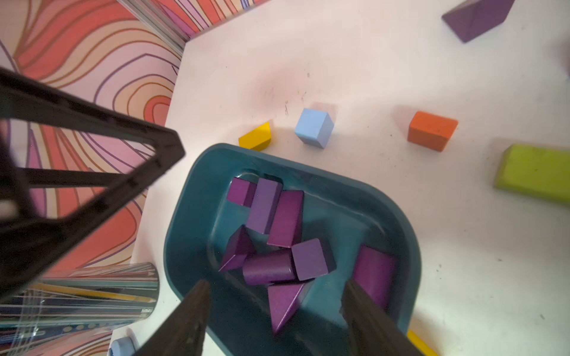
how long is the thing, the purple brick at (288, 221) My estimate is 61 millimetres.
